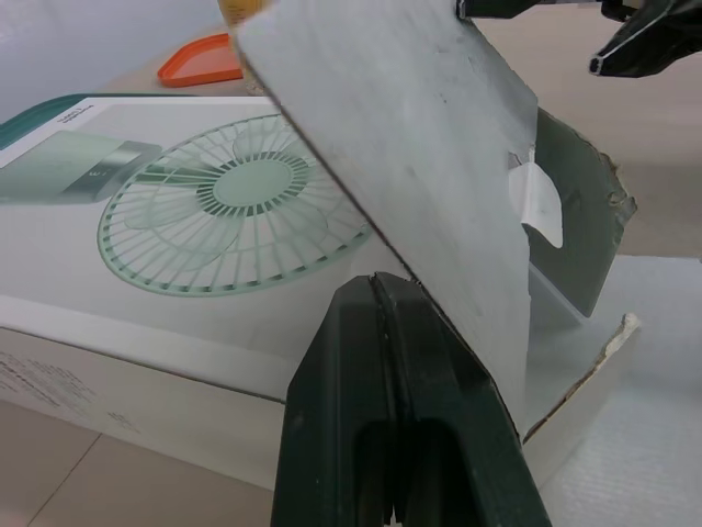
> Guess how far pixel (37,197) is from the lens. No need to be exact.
Around 18cm
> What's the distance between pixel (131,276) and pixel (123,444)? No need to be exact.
Around 9cm
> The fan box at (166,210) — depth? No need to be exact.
Around 16cm
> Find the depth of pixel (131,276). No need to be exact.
Around 14cm
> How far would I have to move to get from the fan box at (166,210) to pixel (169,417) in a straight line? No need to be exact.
Around 7cm
